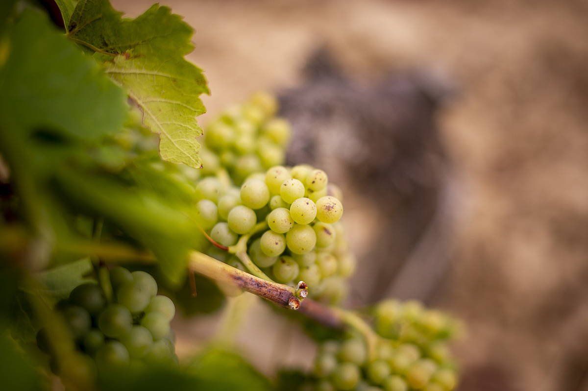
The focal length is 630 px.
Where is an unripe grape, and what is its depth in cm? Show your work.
Location: (88, 297)
Edge pixels: (71, 291), (105, 305)
Span in the image = √((105 - 71)² + (305 - 291)²) = 37 px
Physical span ≈ 1.2 cm
Distance = focal length × physical span / span in the image = 630 × 1.2 / 37 = 20.4 cm
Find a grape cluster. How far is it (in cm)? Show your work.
Location: (287, 229)
Edge pixels: (201, 179), (354, 266)
Span in the image = √((354 - 201)² + (266 - 179)²) = 176 px
Physical span ≈ 6.8 cm
Distance = focal length × physical span / span in the image = 630 × 6.8 / 176 = 24.3 cm
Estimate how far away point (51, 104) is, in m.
0.173
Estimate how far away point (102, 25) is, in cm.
22.7
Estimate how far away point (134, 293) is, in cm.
21.8
